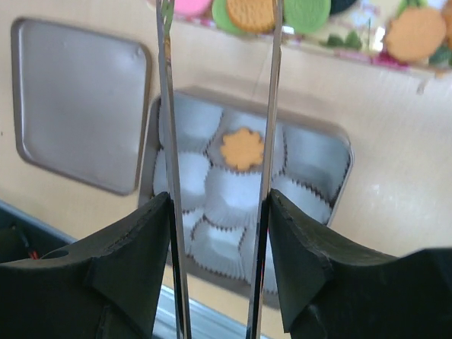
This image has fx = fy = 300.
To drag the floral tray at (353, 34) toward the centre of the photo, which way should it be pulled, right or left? Left.
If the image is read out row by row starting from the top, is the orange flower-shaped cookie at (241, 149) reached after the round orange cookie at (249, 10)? Yes.
